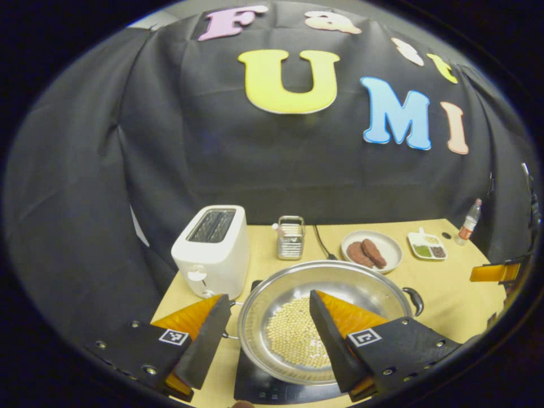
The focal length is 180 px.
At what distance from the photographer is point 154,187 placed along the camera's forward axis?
652 mm

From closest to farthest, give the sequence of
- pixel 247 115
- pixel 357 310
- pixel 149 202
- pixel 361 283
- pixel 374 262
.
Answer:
pixel 357 310, pixel 361 283, pixel 374 262, pixel 247 115, pixel 149 202

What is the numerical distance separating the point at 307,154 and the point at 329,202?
0.735ft

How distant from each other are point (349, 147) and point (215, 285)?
2.071 ft

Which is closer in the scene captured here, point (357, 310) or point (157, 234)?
point (357, 310)

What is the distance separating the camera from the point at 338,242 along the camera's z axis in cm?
58.7

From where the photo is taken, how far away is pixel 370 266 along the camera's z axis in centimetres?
43.8

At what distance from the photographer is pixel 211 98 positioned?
0.496 metres

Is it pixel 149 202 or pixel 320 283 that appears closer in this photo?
pixel 320 283

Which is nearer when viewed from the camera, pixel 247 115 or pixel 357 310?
pixel 357 310

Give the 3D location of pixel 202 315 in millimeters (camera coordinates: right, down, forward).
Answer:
(-50, 91, 100)

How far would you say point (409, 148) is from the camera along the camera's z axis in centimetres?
55.5

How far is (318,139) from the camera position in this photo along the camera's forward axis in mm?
566

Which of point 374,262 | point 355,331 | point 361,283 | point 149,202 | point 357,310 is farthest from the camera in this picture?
point 149,202

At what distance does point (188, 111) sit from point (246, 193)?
0.413 meters

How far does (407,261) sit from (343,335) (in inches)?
21.75

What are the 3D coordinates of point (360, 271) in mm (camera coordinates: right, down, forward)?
(183, 157, 316)

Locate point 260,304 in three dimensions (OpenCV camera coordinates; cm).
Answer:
(-2.0, 19.6, 26.7)

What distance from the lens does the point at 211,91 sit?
0.483 m

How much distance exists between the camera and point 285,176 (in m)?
0.633

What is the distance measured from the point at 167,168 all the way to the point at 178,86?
0.372 meters

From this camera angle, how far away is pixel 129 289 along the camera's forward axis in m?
0.432

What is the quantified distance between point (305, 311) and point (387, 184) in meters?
0.633
